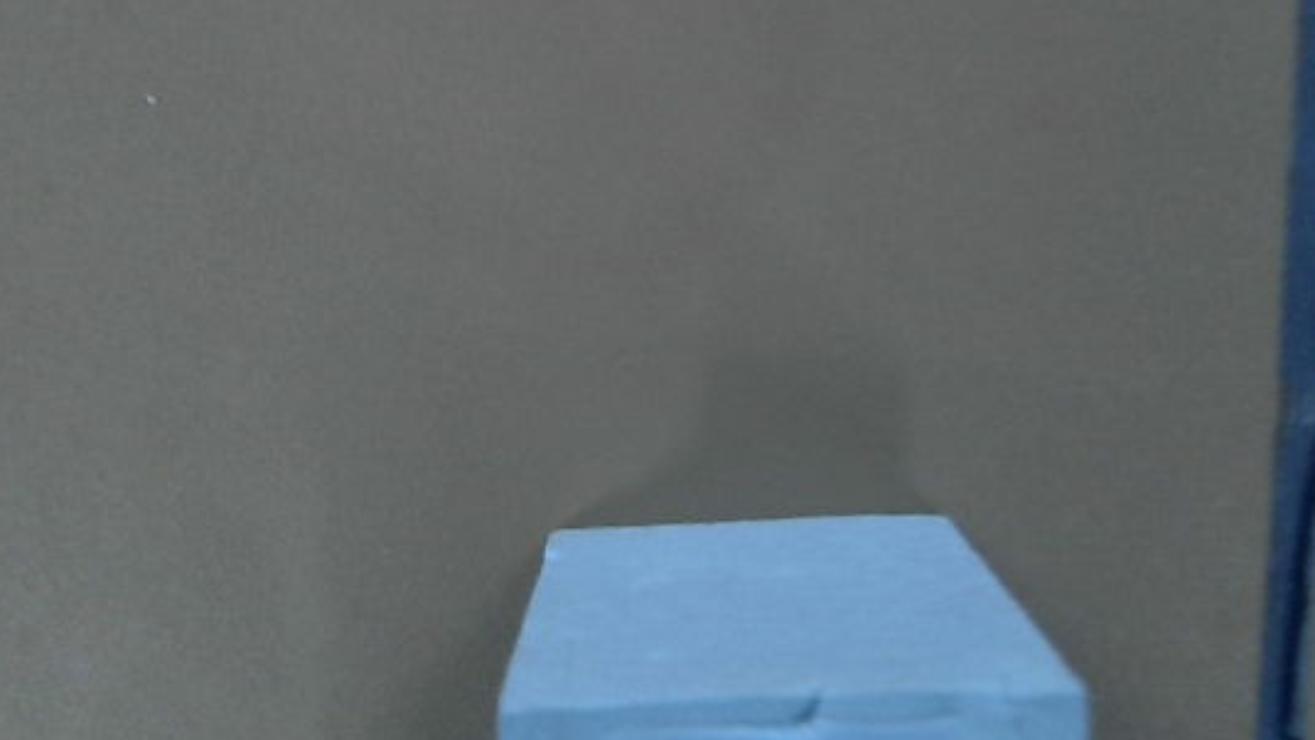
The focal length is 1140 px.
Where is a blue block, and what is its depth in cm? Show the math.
Position in the image: (795, 660)
Endpoints: (512, 658), (1060, 658)
Span in the image = 1060 - 512 = 548 px
Real span: about 5.9 cm
Distance = focal length * real span / span in the image = 1140 * 5.9 / 548 = 12.3 cm
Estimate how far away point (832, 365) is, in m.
0.172
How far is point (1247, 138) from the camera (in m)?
0.170
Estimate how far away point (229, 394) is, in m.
0.174
